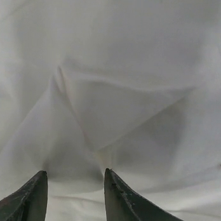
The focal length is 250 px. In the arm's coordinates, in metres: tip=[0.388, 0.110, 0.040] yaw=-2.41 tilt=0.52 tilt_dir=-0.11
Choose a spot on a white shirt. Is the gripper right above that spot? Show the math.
White shirt: pixel (89, 108)
Going straight down, the gripper lands at: (82, 165)
Error right in the image ~ 0.002 m
Error up in the image ~ 0.038 m
Image right, in the arm's axes = (cos(yaw), sin(yaw)) = (cos(-2.41), sin(-2.41)) = (-0.744, -0.668)
Image up, in the arm's axes = (-sin(yaw), cos(yaw)) = (0.668, -0.744)
Move = error right * image right + error up * image up = 0.002 * (-0.744, -0.668) + 0.038 * (0.668, -0.744) = (0.024, -0.030) m
Target = tip + move = (0.388, 0.110) + (0.024, -0.030) = (0.412, 0.080) m
Distance to move = sqrt(0.024**2 + (-0.030)**2) = 0.038 m
Lined up (within 0.02 m)? 0.038 >= 0.02, so no
